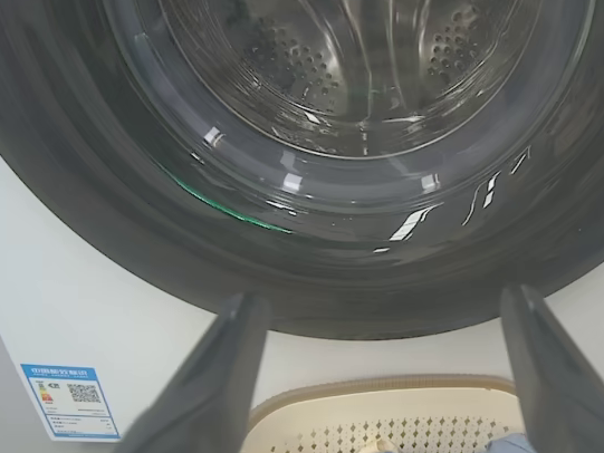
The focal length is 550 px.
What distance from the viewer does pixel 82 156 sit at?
363mm

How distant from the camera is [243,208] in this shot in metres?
0.390

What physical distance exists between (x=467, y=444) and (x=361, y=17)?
0.398 metres

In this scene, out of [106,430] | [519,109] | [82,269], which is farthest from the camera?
[106,430]

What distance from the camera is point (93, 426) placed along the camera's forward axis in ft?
1.873

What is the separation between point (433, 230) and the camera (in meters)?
0.377

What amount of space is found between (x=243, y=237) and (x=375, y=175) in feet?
0.355

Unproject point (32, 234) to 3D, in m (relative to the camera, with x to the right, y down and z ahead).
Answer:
(-0.193, 0.006, 0.437)

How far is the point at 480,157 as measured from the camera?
382 millimetres

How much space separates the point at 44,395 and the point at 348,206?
342 millimetres

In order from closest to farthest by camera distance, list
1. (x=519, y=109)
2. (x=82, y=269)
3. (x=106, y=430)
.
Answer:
(x=519, y=109) → (x=82, y=269) → (x=106, y=430)

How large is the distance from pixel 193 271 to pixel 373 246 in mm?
125

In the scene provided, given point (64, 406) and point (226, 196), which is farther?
point (64, 406)

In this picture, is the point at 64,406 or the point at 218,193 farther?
the point at 64,406

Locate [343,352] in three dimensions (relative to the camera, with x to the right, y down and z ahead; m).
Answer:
(0.036, 0.110, 0.488)

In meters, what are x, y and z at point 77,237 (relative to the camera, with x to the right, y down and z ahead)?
(-0.161, 0.007, 0.434)

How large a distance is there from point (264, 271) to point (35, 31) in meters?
0.198

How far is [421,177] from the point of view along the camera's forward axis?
0.403 metres

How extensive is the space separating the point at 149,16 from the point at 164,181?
0.340ft

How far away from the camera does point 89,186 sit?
0.372 m

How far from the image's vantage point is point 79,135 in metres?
0.358

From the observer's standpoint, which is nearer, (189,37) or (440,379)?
(189,37)

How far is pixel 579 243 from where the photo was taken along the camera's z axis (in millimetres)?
344
